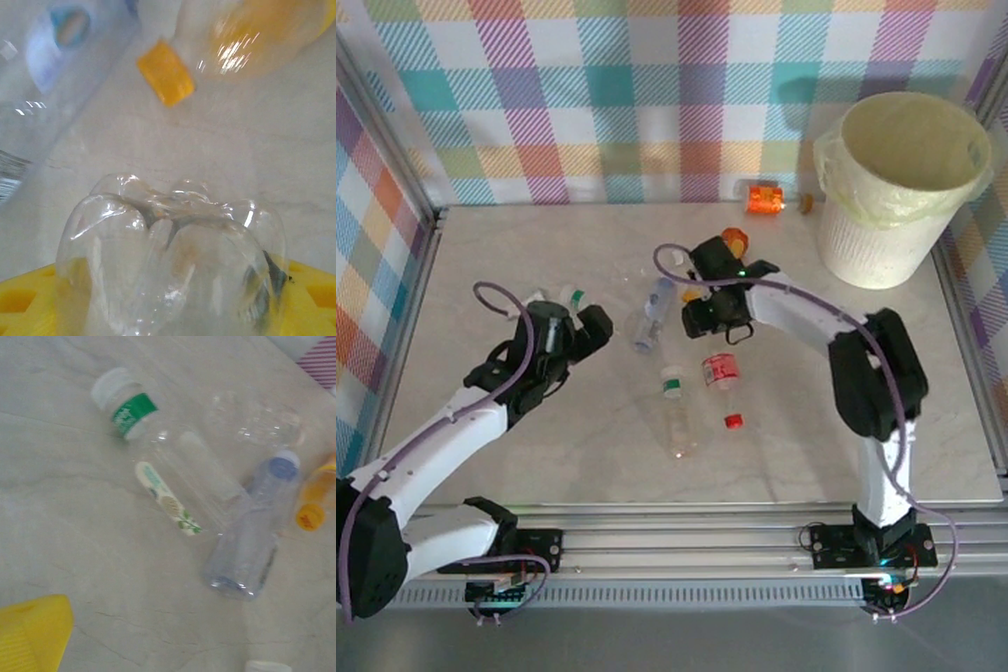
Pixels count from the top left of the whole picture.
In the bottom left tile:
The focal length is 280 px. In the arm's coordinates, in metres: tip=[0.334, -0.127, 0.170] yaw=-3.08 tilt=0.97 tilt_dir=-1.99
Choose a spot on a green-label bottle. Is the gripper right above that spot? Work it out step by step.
Green-label bottle: pixel (137, 416)
Where the gripper would land: (98, 609)
Offset right in the image ~ 0.000 m
Offset up in the image ~ 0.146 m
Image right, in the arm's axes = (cos(yaw), sin(yaw)) = (cos(-3.08), sin(-3.08)) = (-0.998, -0.062)
Image up, in the arm's axes = (-sin(yaw), cos(yaw)) = (0.062, -0.998)
Move = offset right * image right + offset up * image up = 0.000 * (-0.998, -0.062) + 0.146 * (0.062, -0.998) = (0.009, -0.146) m
New position = tip + move = (0.334, -0.127) + (0.009, -0.146) = (0.343, -0.273) m
Distance to move = sqrt(0.009**2 + (-0.146)**2) = 0.146 m
Lined up (within 0.02 m)? 0.146 >= 0.02, so no
